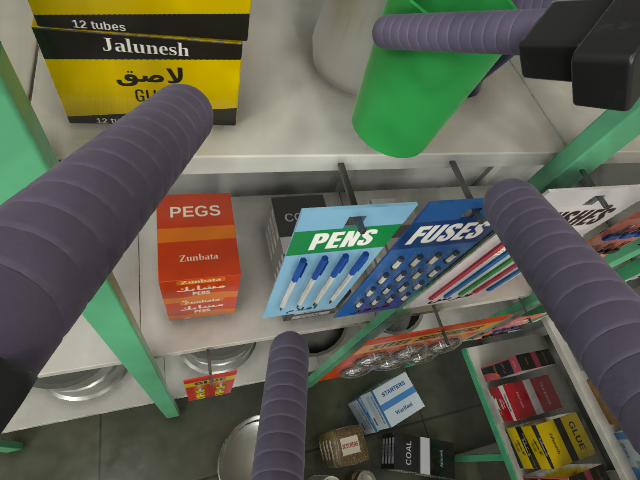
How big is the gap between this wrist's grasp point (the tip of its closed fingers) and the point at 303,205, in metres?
0.716

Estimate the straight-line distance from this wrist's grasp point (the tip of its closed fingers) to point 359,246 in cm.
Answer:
23.4

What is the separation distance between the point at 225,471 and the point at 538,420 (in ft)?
3.445

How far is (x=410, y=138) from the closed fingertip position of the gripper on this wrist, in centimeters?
15.6

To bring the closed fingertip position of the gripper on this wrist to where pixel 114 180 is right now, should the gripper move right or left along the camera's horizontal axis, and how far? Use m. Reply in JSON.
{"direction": "left", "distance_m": 0.036}

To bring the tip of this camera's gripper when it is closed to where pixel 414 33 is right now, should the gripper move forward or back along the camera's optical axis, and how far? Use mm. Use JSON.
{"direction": "forward", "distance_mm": 51}

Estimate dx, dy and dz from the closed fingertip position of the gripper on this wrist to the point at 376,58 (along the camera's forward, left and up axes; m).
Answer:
(0.103, -0.032, 0.109)

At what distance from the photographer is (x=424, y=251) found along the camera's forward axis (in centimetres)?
42.3

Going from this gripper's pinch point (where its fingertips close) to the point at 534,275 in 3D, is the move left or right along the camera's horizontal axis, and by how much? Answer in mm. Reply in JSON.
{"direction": "right", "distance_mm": 49}

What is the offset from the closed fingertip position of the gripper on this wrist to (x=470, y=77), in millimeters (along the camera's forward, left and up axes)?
(86, -85, 90)

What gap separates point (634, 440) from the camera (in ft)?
0.212

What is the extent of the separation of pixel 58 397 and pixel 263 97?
1.200 meters

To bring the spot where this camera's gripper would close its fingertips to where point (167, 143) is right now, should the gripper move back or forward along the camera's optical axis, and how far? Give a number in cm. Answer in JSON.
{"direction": "back", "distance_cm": 6.0}

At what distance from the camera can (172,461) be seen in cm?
134.2

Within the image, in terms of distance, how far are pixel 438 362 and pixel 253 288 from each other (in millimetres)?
1219

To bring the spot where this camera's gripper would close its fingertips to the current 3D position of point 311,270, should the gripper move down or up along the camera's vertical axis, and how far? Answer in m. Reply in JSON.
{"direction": "down", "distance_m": 0.036}

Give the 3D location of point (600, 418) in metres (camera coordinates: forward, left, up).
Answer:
(0.976, -0.703, -0.448)

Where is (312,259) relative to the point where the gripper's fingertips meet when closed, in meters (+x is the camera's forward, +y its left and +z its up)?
(0.233, 0.010, -0.023)

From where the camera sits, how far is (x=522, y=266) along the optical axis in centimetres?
10.1

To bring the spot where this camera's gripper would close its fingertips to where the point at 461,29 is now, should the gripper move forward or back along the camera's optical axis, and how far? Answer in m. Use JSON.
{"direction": "forward", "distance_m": 0.031}
